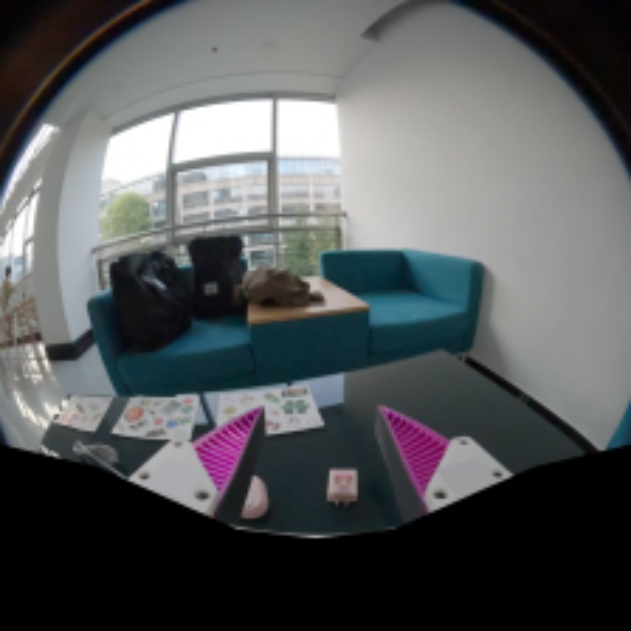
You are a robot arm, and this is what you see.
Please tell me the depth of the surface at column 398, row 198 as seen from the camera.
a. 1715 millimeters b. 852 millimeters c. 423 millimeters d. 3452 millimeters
a

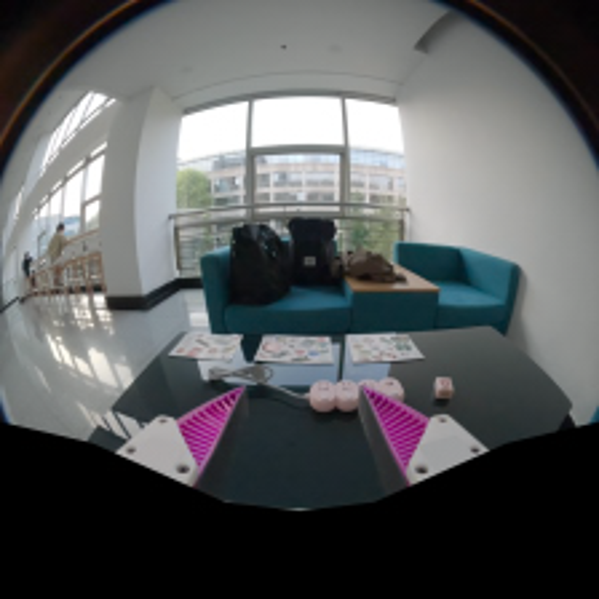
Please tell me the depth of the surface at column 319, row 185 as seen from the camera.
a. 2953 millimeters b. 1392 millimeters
a

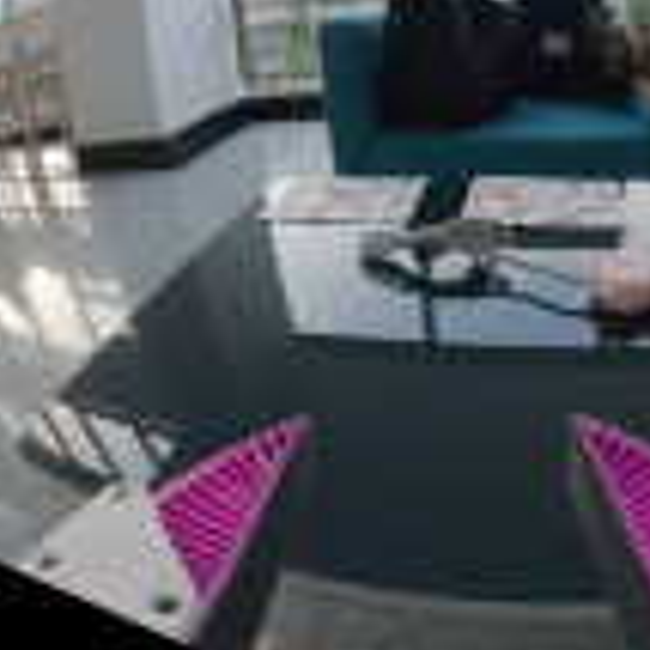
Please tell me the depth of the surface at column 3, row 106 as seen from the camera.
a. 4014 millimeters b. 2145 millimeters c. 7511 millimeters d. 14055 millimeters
a

